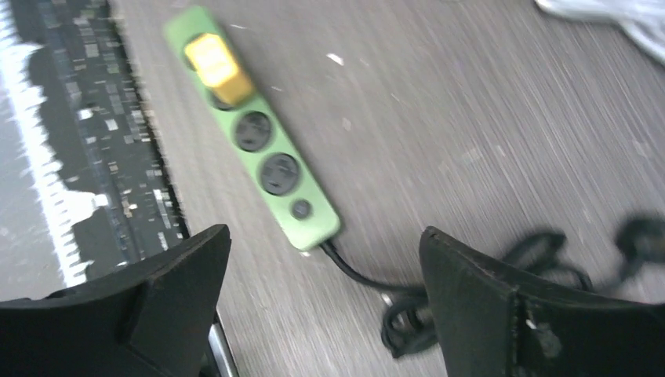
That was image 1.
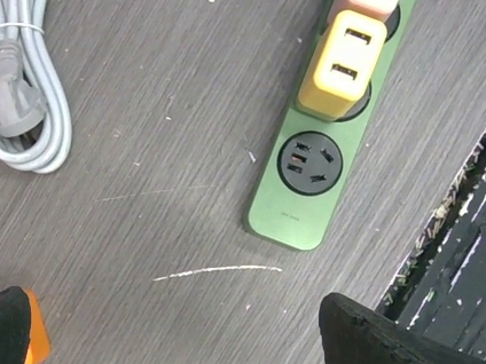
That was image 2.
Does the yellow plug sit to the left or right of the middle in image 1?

Left.

